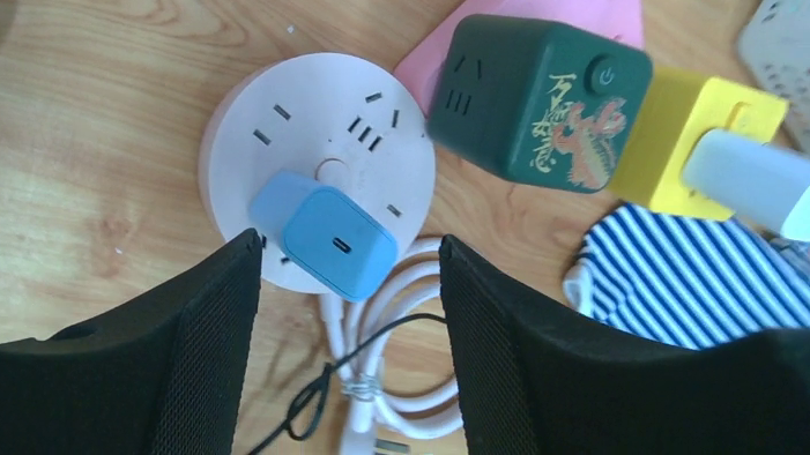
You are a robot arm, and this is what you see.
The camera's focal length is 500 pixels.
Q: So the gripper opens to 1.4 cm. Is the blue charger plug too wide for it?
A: yes
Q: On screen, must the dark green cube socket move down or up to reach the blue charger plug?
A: down
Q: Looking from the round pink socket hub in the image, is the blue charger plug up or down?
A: down
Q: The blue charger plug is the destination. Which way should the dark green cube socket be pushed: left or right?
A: left
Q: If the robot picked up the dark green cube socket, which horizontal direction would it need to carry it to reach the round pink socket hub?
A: left
